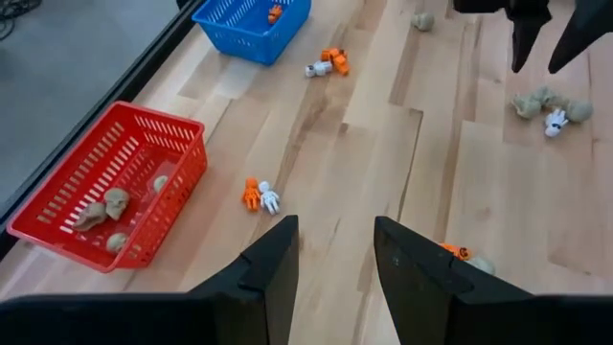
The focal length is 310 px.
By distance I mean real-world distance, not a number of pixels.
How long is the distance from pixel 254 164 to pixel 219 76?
0.505ft

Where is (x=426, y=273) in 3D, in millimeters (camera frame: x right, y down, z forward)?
(26, 22, 69)

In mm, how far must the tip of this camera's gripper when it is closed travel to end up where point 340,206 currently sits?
203

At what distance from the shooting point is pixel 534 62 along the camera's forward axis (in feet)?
1.282

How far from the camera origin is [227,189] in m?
0.329

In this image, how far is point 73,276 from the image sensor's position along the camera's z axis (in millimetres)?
293

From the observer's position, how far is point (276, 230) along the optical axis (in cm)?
9.2

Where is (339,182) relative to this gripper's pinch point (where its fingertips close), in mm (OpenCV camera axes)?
(21, -12, 215)

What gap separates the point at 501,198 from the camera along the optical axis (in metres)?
0.303

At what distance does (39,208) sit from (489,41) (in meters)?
0.549

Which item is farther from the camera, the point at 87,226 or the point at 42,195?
the point at 87,226

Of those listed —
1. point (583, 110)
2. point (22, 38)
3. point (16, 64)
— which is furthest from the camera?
point (22, 38)

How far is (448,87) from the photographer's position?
380mm

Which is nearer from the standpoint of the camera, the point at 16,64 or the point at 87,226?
the point at 87,226

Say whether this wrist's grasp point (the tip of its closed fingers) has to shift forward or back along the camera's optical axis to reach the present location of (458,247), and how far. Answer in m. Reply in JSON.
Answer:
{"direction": "forward", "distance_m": 0.164}

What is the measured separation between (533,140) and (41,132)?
77.65 inches

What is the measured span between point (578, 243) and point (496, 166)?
9.7 cm

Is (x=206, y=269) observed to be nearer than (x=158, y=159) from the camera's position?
Yes

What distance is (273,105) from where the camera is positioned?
384 millimetres

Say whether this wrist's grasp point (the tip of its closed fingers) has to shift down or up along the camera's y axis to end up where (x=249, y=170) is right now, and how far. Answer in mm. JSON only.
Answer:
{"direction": "up", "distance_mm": 25}

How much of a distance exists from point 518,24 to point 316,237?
0.823 feet

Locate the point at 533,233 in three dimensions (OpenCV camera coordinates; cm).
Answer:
(20.8, 5.4, 28.5)

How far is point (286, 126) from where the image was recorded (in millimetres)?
367

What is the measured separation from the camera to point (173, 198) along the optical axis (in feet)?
0.967

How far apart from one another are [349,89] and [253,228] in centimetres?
20.8

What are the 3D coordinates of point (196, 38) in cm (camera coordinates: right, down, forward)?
(-16.7, -20.3, 45.9)

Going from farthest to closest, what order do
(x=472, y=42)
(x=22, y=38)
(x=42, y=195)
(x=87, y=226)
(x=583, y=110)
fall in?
(x=22, y=38)
(x=472, y=42)
(x=583, y=110)
(x=87, y=226)
(x=42, y=195)
